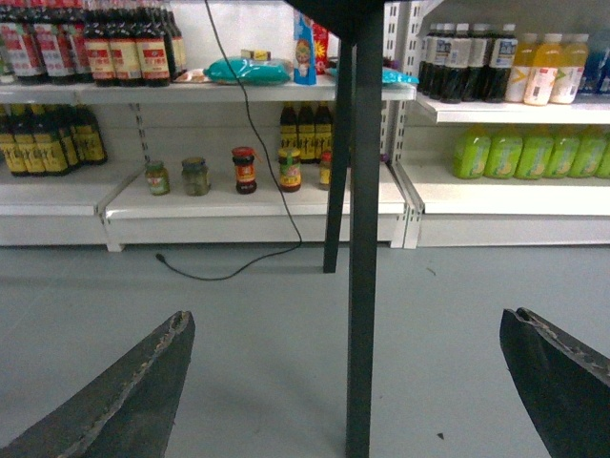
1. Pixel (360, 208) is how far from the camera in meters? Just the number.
0.54
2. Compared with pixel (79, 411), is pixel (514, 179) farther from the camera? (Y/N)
Y
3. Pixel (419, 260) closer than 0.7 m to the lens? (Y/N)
N
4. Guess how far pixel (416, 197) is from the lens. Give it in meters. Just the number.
1.21
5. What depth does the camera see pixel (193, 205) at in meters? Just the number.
1.15
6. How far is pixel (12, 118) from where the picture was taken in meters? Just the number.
1.22
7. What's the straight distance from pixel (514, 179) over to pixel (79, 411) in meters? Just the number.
1.48
